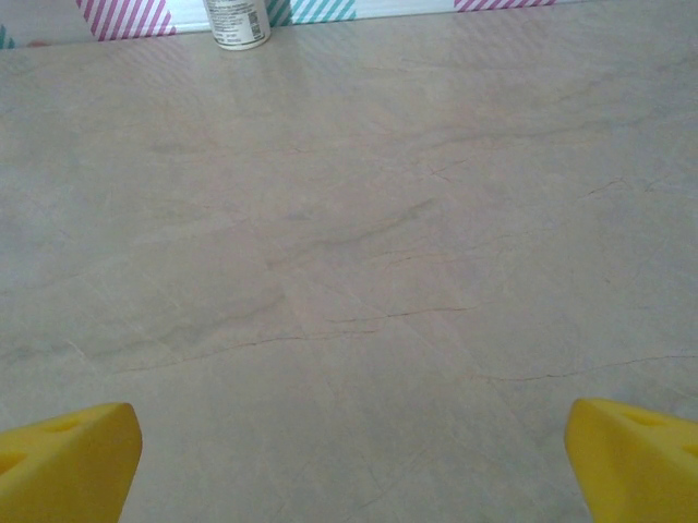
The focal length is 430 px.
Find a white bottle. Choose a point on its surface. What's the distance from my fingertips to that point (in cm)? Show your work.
Where the fingertips would meet: pixel (350, 424), depth ~ 9.3 cm
White bottle: pixel (241, 26), depth ~ 35.9 cm
Forward = object depth - fingertip depth = 35.9 - 9.3 = 26.6 cm
Right of the fingertips ~ -8.8 cm
Down from the fingertips ~ -23.5 cm
Total distance = sqrt(forward**2 + right**2 + down**2) = sqrt(26.6**2 + (-8.8)**2 + (-23.5)**2) = 36.6 cm
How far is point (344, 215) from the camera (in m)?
0.23
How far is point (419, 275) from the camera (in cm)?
20.2
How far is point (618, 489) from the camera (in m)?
0.08
